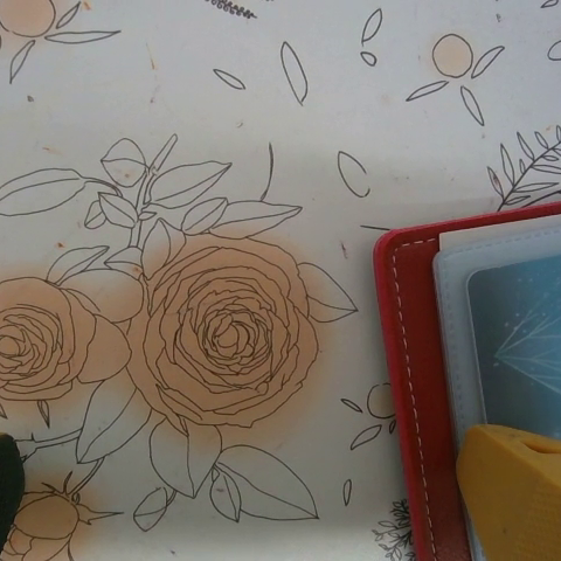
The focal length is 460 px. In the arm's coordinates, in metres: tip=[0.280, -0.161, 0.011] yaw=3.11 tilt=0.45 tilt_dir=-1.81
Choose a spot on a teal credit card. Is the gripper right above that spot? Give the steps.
Teal credit card: pixel (537, 310)
Where the gripper would land: (233, 442)
Offset right in the image ≈ 0.062 m
Offset up in the image ≈ 0.028 m
Image right, in the arm's axes = (cos(yaw), sin(yaw)) = (cos(3.11), sin(3.11)) = (-1.000, 0.032)
Image up, in the arm's axes = (-sin(yaw), cos(yaw)) = (-0.032, -1.000)
Move = offset right × image right + offset up × image up = 0.062 × (-1.000, 0.032) + 0.028 × (-0.032, -1.000) = (-0.063, -0.026) m
Target = tip + move = (0.280, -0.161) + (-0.063, -0.026) = (0.217, -0.187) m
Length of the move = √((-0.063)² + (-0.026)²) = 0.068 m
Lined up (within 0.02 m)? 0.068 ≥ 0.02, so no
